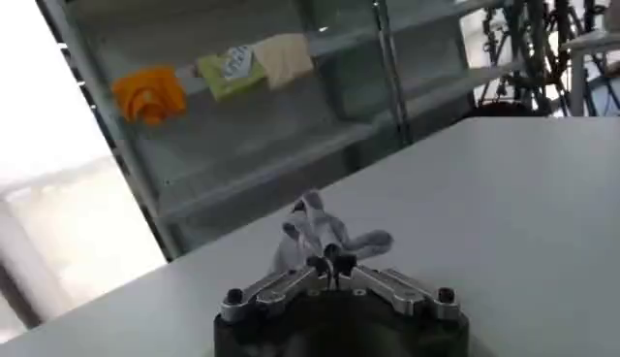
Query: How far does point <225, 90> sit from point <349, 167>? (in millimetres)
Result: roughly 852 millimetres
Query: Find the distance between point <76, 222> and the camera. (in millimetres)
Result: roughly 1433 millimetres
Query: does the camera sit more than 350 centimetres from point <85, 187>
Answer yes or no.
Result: no
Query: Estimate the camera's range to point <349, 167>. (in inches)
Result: roughly 67.0 inches
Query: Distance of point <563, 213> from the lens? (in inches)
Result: roughly 14.4 inches
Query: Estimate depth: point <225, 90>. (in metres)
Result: roughly 1.033 metres
